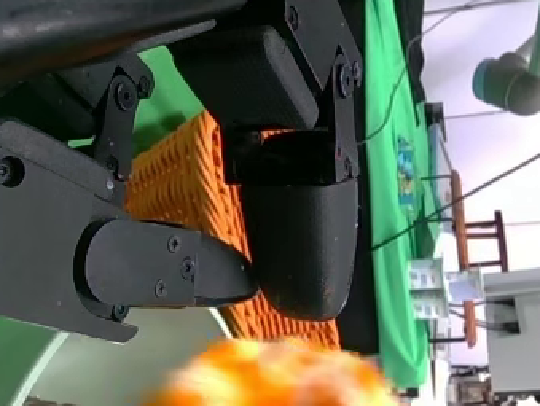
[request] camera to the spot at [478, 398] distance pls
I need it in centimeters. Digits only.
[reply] 457.5
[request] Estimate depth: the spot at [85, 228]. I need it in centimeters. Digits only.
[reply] 11.4
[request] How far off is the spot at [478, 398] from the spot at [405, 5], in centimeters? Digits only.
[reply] 406.7
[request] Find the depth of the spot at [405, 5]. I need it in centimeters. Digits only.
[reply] 114.3
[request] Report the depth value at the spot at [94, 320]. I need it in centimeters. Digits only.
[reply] 11.9
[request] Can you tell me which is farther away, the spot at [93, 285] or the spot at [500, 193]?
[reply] spot at [500, 193]
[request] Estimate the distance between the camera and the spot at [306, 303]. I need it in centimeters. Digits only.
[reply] 17.4
